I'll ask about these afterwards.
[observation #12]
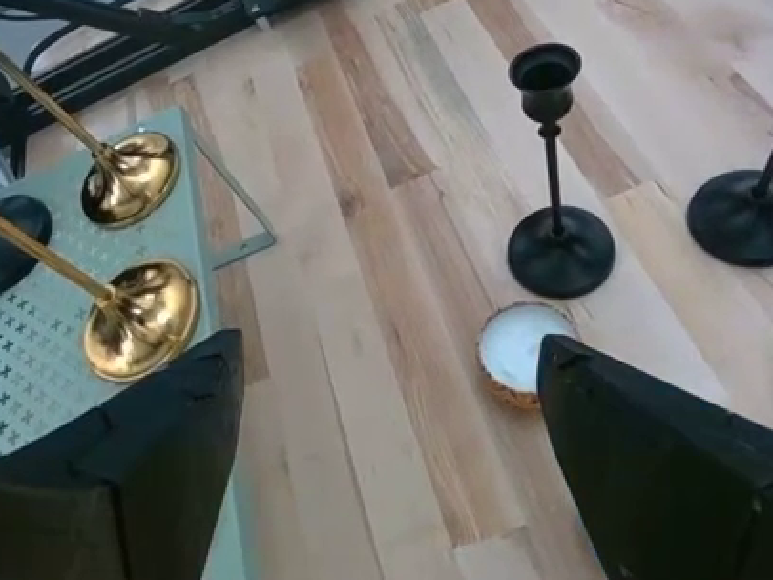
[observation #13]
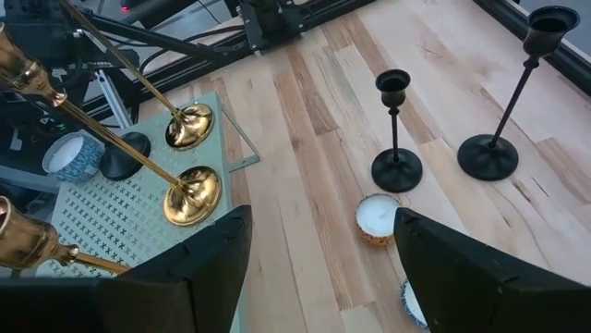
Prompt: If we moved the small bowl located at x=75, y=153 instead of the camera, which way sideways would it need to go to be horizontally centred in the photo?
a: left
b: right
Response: b

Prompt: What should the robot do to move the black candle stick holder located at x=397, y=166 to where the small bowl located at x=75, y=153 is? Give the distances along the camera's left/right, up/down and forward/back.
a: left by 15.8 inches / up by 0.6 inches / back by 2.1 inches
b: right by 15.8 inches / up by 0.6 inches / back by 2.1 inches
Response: a

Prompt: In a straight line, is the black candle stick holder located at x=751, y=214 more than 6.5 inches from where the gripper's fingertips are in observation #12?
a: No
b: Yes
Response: b

